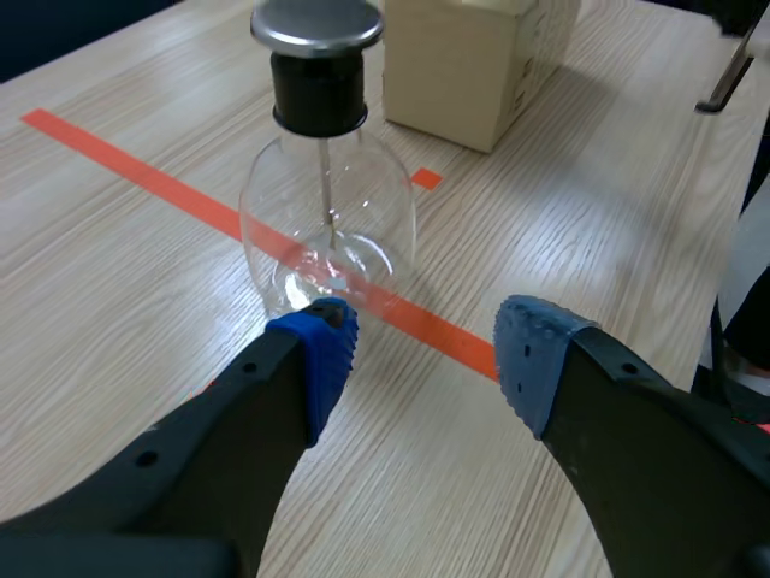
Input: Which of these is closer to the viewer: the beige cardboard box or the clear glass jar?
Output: Weighing the beige cardboard box against the clear glass jar for camera distance, the nearer is the clear glass jar.
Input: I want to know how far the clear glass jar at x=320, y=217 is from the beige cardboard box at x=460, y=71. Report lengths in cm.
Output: The vector from the clear glass jar at x=320, y=217 to the beige cardboard box at x=460, y=71 has a length of 19.0 cm.
